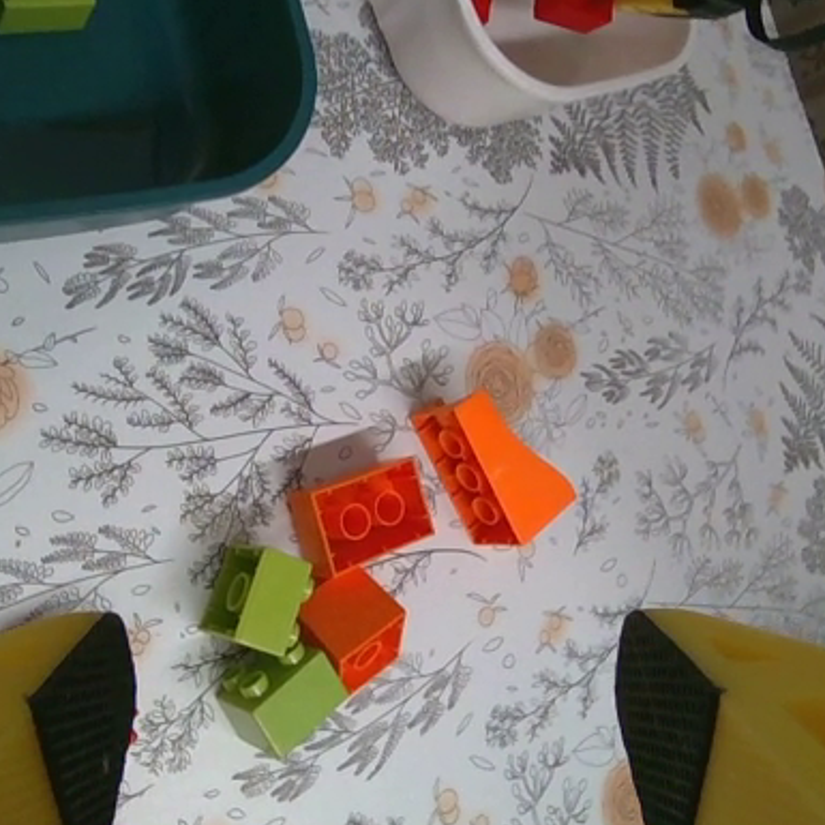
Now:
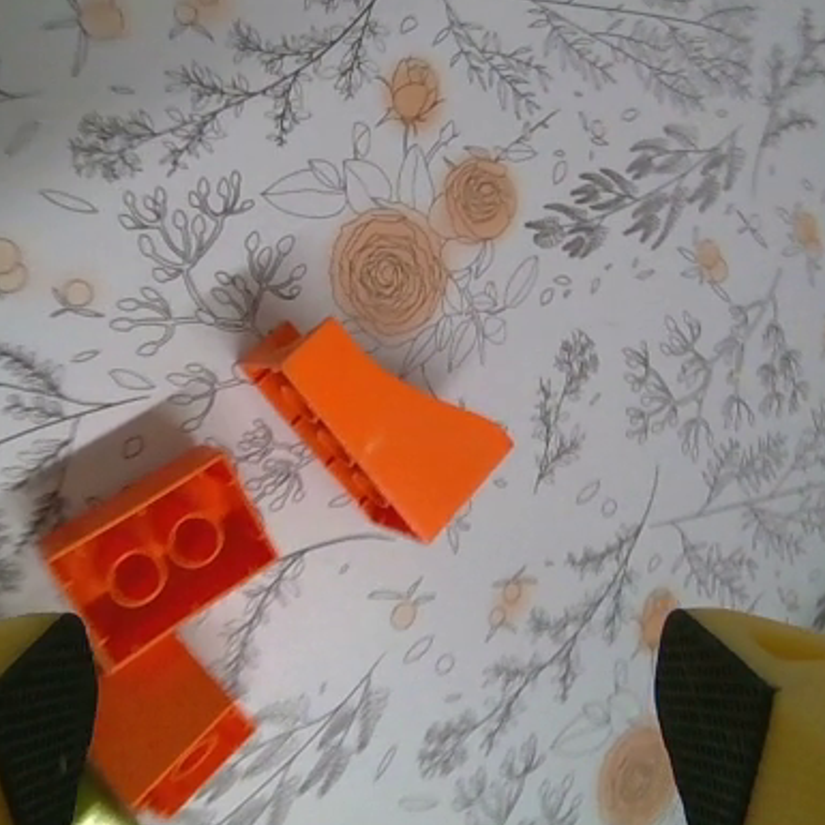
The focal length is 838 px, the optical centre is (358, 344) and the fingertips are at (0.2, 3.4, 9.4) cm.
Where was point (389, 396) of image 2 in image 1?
[509, 444]
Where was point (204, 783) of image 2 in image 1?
[362, 687]
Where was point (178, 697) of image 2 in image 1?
[369, 604]
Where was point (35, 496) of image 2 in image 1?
[288, 468]
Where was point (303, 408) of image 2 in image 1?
[452, 446]
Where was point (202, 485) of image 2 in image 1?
[398, 474]
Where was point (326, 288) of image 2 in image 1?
[463, 383]
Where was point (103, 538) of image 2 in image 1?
[340, 491]
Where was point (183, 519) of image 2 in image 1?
[384, 493]
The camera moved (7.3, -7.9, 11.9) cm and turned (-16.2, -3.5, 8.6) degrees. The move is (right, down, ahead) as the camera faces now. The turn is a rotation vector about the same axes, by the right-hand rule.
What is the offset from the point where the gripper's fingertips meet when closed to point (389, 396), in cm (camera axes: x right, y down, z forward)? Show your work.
Same point in image 1: (509, 444)
Lens distortion: small
With the camera's turn undone = (509, 444) rotated by (16.2, 3.5, -8.6) degrees = (560, 177)
Disparity in y = 177 - 396 = -219 px
Pixels from centre = 177 - 344 = -167 px
Depth = (focal length * move down - pixels from centre * move ahead) / disparity = (838 * (-7.9) - (-167) * 11.9) / (-219) = (-6620.2 - (-1987.3)) / (-219) = -4632.9 / (-219) = 21.2 cm
Right of the camera = (x - centre x) * depth / focal length = (389 - 358) * 21.2 / 838 = 0.8 cm
Down from the camera = (y - centre y) * depth / focal length = (396 - 344) * 21.2 / 838 = 1.3 cm
Offset = (right, down, depth) - fingertips = (0.8, 1.3, 21.2) - (0.2, 3.4, 9.4) = (0.6, -2.1, 11.8) cm
Is that point where the fingertips would close? no
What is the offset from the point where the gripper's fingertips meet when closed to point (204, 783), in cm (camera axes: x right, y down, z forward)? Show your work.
Same point in image 1: (362, 687)
Lens distortion: small
With the camera's turn undone = (362, 687) rotated by (16.2, 3.5, -8.6) degrees = (442, 427)
Disparity in y = 427 - 783 = -356 px
Pixels from centre = 427 - 344 = 83 px
Depth = (focal length * move down - pixels from centre * move ahead) / disparity = (838 * (-7.9) - 83 * 11.9) / (-356) = (-6620.2 - 987.7) / (-356) = -7607.9 / (-356) = 21.4 cm
Right of the camera = (x - centre x) * depth / focal length = (204 - 358) * 21.4 / 838 = -3.9 cm
Down from the camera = (y - centre y) * depth / focal length = (783 - 344) * 21.4 / 838 = 11.2 cm
Offset = (right, down, depth) - fingertips = (-3.9, 11.2, 21.4) - (0.2, 3.4, 9.4) = (-4.1, 7.8, 12.0) cm
Is that point where the fingertips would close? no
